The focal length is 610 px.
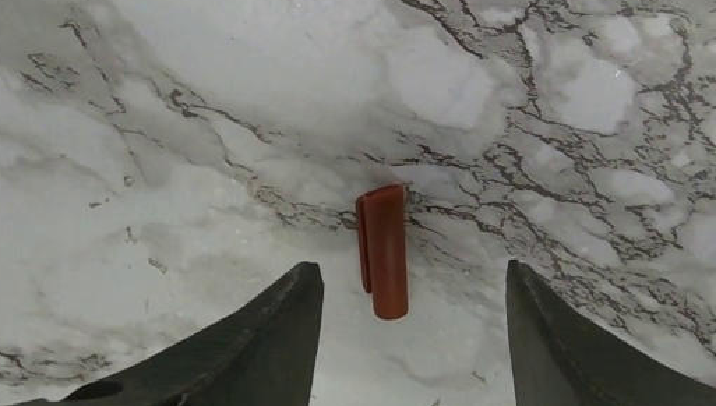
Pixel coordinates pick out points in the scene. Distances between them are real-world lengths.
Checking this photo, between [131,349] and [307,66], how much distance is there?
11.3 centimetres

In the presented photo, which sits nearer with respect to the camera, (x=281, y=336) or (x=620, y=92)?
(x=281, y=336)

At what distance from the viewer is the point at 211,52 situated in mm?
175

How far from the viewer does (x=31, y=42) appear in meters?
0.18

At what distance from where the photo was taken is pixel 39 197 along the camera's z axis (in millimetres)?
197

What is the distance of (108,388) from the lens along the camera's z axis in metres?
0.08

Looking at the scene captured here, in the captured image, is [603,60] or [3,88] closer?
[603,60]

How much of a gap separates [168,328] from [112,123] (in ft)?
0.22

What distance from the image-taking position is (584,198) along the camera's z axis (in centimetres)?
17.6

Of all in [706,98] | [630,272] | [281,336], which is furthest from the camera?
[630,272]

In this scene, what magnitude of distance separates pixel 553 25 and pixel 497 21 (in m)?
0.02

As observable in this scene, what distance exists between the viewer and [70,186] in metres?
0.19

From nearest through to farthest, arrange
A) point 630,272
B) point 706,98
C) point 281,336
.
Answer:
point 281,336 → point 706,98 → point 630,272

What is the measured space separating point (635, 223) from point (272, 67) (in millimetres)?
118

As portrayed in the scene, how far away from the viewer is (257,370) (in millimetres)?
94

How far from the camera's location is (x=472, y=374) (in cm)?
20.1

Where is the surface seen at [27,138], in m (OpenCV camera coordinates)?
(-0.096, -0.019, 0.191)

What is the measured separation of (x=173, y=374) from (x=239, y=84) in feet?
0.36

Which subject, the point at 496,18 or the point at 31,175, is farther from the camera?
the point at 31,175

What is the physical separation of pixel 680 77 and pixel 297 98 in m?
0.11

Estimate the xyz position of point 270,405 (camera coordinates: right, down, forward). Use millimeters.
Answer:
(-14, 33, 101)

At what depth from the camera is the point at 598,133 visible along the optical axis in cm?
16.9

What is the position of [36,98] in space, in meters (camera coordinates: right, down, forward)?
(-0.091, -0.030, 0.186)
